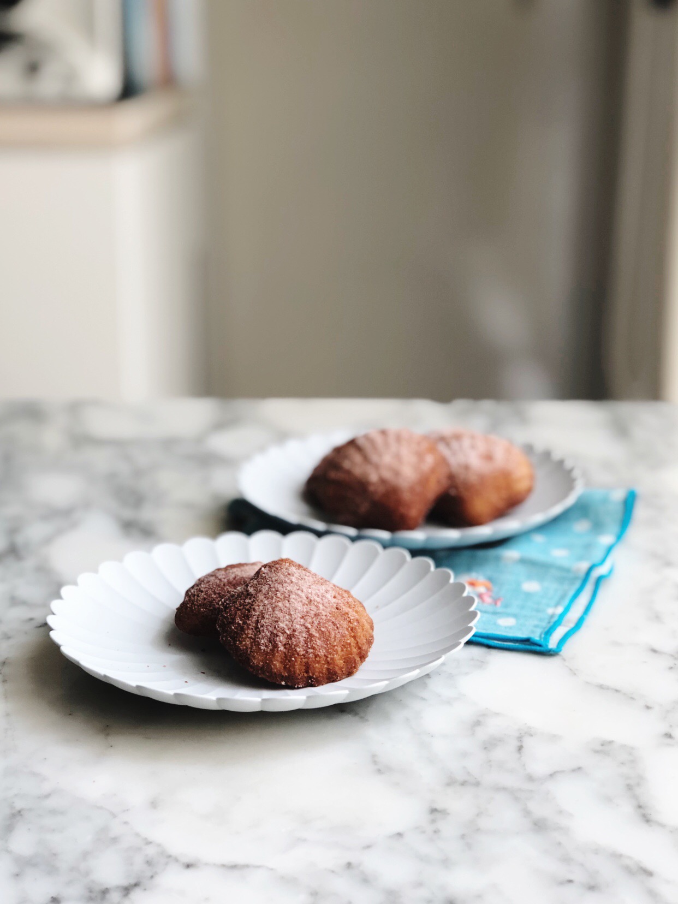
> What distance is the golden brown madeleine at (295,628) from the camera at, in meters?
That's 0.661 meters.
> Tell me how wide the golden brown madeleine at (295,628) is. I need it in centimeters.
I'd estimate 6.5 centimeters.
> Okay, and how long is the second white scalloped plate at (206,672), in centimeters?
It comes to about 19.4 centimeters.
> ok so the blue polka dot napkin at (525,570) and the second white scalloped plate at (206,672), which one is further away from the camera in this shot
That's the blue polka dot napkin.
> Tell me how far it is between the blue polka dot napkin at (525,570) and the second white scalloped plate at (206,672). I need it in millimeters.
Close to 209 millimeters.
